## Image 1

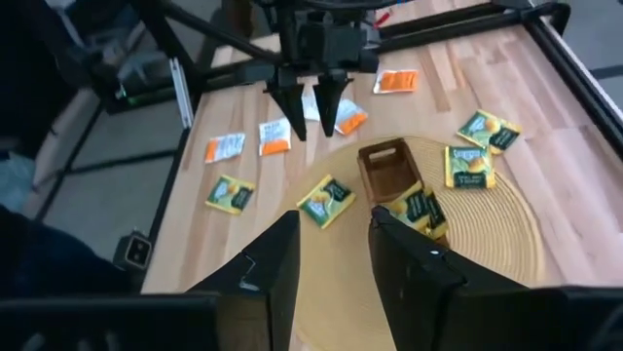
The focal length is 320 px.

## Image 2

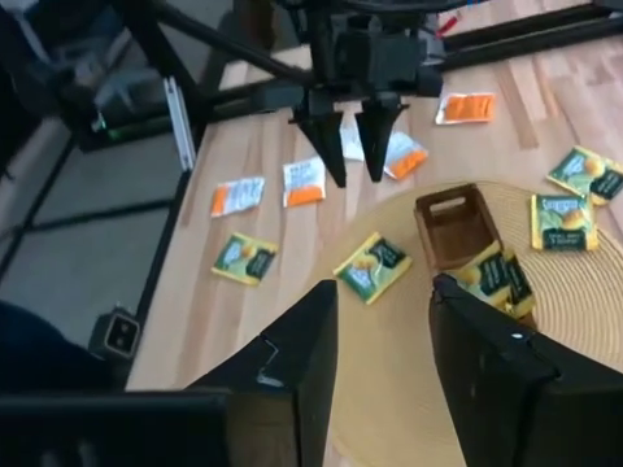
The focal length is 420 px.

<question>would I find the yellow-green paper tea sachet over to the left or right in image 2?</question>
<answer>right</answer>
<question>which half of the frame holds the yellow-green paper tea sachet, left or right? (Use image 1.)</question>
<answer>right</answer>
